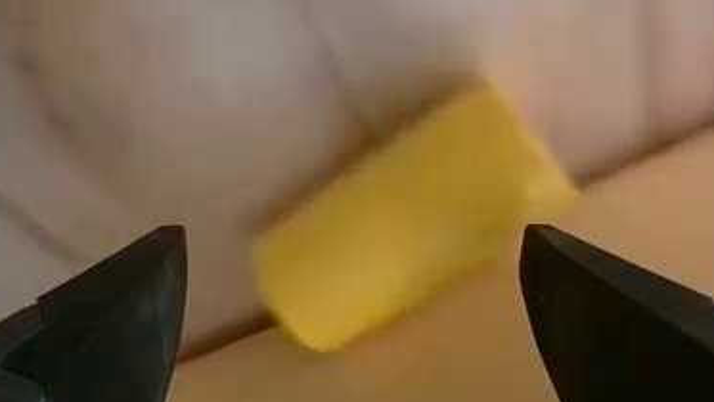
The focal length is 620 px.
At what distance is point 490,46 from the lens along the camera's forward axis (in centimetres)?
12.9

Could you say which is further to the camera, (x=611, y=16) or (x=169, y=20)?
(x=611, y=16)

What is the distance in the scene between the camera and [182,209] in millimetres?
134

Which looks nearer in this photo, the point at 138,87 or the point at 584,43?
the point at 138,87

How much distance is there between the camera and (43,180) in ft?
0.378

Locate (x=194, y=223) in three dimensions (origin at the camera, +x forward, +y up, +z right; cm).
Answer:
(13.8, -0.5, -3.7)

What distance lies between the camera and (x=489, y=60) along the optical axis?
0.432 feet

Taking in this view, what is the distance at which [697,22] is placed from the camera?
0.473 ft

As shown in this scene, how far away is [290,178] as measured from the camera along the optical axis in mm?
137

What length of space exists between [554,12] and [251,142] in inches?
2.63

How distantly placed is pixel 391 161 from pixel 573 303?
0.053m

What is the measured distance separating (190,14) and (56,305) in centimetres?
5.3

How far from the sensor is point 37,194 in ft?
0.385

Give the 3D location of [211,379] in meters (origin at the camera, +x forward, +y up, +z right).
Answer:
(0.156, -0.044, -0.037)

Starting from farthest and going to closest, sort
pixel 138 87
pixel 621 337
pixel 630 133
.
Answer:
pixel 630 133, pixel 138 87, pixel 621 337

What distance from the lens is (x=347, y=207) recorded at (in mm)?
138

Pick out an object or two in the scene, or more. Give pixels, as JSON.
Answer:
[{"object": "small yellow block", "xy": [408, 232]}]

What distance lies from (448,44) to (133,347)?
0.082m
